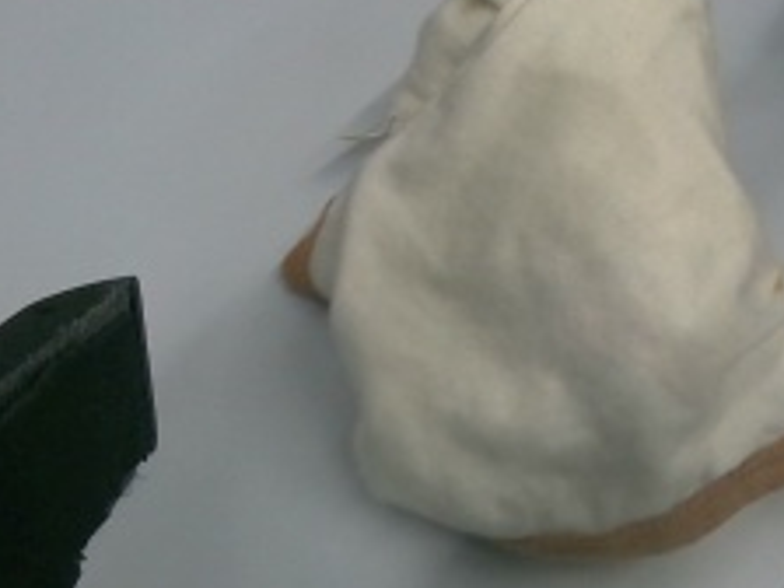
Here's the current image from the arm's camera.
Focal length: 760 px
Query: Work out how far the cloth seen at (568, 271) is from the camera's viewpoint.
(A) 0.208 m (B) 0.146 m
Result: (B)
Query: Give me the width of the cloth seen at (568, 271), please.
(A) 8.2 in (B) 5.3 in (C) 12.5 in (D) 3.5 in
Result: (D)
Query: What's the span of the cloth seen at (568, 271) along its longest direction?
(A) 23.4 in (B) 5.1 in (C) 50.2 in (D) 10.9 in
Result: (B)
